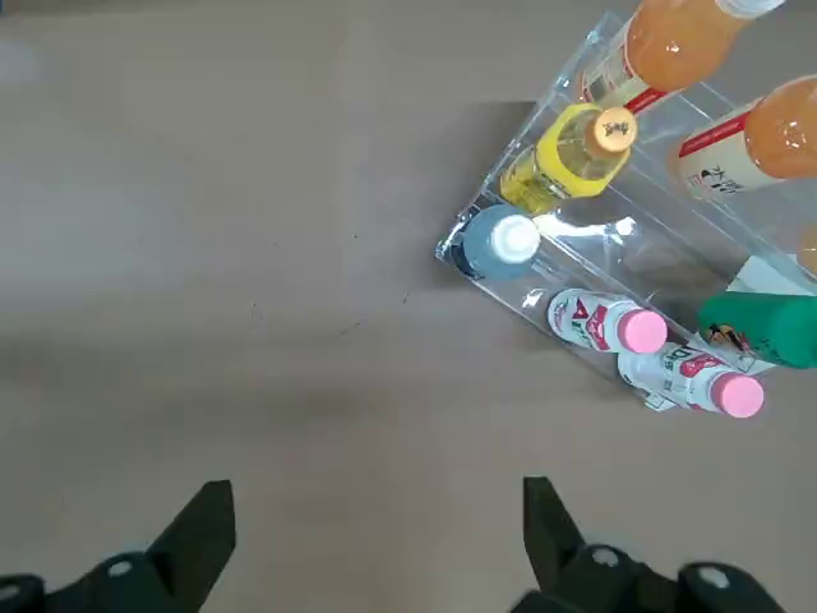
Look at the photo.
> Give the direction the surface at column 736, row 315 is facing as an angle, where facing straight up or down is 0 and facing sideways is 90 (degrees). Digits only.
90
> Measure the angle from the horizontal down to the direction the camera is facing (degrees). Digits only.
86
